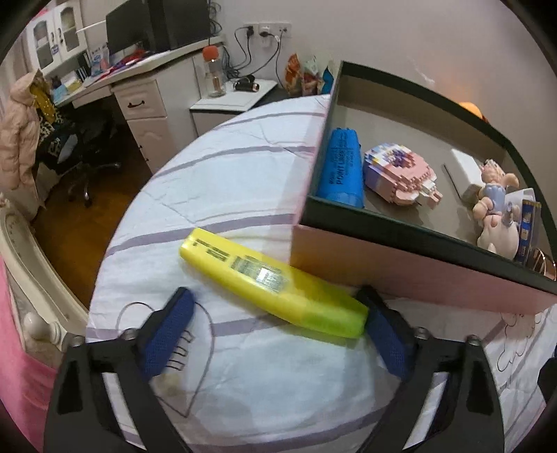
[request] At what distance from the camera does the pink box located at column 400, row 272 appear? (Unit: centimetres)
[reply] 8.2 cm.
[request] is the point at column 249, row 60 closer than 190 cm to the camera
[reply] Yes.
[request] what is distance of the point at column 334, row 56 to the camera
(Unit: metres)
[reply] 0.734 m.
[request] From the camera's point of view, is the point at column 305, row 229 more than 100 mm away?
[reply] No.
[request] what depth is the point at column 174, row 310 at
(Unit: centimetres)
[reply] 8.5 cm.
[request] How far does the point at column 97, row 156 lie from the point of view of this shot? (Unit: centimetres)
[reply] 125.7 cm.
